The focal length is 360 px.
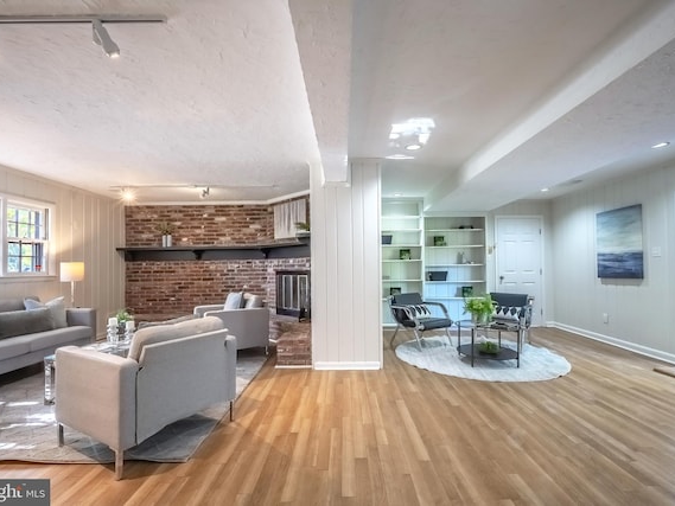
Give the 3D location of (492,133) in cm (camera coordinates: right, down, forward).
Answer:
(149, -115, 339)

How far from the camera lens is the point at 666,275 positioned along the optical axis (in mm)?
4341

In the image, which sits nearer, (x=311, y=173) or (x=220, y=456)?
(x=220, y=456)

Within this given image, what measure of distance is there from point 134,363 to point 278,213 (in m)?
4.52

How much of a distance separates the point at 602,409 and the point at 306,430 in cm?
247

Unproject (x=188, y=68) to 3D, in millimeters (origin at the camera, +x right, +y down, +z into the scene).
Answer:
(-953, -1183, 2317)

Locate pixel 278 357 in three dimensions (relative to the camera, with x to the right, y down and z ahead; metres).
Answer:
(-0.72, 1.27, 4.39)

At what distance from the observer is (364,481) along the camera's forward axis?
6.72 feet

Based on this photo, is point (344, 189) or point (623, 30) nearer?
point (623, 30)

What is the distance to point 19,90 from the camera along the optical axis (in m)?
2.62

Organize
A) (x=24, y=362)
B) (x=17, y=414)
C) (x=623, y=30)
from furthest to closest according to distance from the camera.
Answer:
(x=24, y=362) → (x=17, y=414) → (x=623, y=30)

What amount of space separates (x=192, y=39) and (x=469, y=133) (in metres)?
2.50

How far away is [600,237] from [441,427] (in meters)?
4.52

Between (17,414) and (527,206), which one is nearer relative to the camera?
(17,414)

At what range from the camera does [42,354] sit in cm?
410

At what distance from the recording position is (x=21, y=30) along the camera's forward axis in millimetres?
1960

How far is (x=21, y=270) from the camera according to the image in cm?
492

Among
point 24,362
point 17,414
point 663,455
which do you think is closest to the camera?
point 663,455

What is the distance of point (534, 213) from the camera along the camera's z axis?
674cm

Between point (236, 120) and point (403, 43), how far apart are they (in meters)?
1.71

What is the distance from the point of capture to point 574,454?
7.48 ft

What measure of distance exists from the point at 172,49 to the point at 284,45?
65 centimetres

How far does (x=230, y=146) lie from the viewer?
385 centimetres
